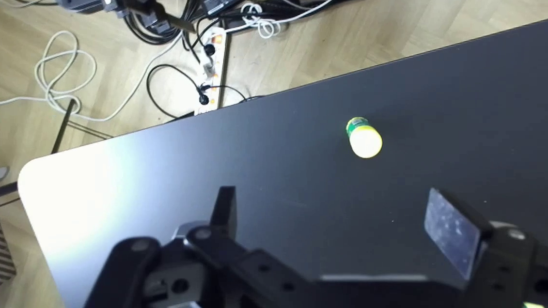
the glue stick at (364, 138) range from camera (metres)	0.375
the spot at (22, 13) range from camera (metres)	1.317
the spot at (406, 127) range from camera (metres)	0.477
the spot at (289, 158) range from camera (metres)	0.509
